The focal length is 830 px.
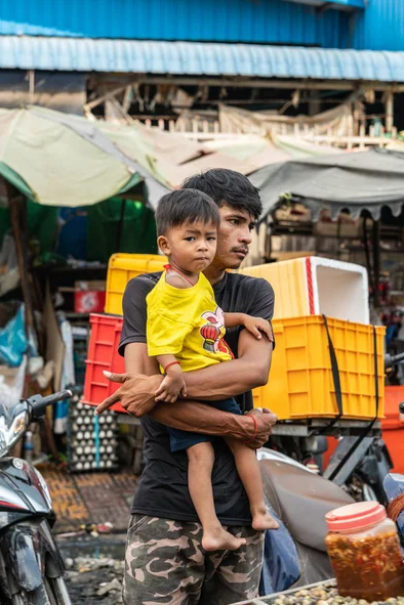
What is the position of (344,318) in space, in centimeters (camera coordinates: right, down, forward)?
(97, 11, 562)

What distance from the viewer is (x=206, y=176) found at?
2641 millimetres

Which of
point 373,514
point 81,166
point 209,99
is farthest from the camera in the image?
point 209,99

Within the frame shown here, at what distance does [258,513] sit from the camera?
97.0 inches

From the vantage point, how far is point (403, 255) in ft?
34.6

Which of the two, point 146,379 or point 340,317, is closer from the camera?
point 146,379

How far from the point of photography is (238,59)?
41.2 feet

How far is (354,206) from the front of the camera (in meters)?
7.66

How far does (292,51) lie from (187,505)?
11.6 meters

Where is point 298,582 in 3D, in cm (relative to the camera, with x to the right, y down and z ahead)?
(43, 125, 367)

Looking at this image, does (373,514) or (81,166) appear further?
(81,166)

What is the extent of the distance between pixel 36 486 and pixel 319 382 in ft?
5.88

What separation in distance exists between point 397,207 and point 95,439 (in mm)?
3871

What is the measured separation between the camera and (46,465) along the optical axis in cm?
869

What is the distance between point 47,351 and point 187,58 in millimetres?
5549

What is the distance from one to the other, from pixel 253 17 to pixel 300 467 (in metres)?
11.8

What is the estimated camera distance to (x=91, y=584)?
571 cm

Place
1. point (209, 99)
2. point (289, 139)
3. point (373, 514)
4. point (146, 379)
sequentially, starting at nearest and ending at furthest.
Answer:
point (373, 514) → point (146, 379) → point (289, 139) → point (209, 99)

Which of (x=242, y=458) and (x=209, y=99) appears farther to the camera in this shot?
(x=209, y=99)

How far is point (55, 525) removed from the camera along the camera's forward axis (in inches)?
270

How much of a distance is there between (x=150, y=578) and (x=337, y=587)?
0.61 meters

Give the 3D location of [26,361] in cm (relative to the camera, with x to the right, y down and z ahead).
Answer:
(-179, 61, 840)

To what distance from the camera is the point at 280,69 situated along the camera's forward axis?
12.6m
